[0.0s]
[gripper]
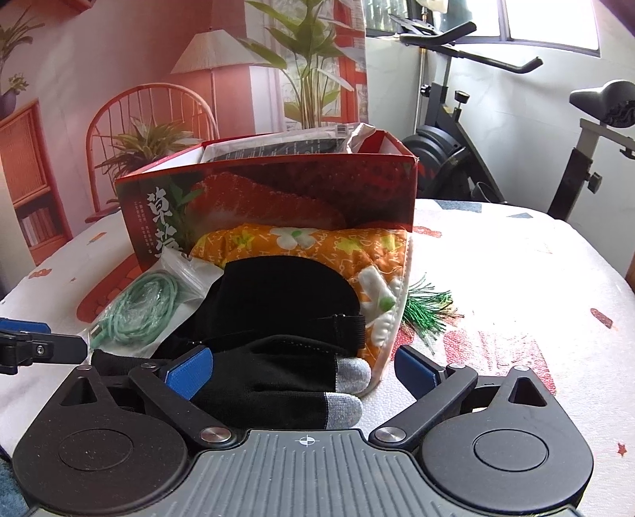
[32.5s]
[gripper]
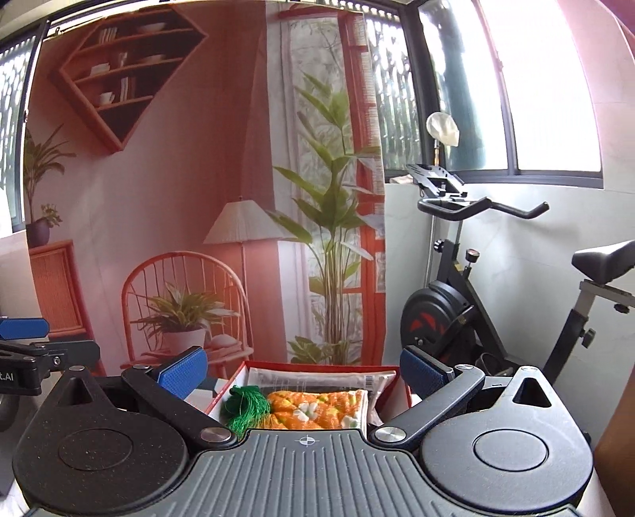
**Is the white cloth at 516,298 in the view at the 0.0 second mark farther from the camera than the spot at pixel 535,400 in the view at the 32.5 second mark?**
yes

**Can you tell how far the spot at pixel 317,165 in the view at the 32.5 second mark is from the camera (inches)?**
35.6 in

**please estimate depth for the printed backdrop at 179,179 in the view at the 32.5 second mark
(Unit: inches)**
31.1 in

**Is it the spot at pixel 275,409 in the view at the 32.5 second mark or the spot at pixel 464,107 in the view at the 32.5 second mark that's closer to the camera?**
the spot at pixel 275,409 in the view at the 32.5 second mark

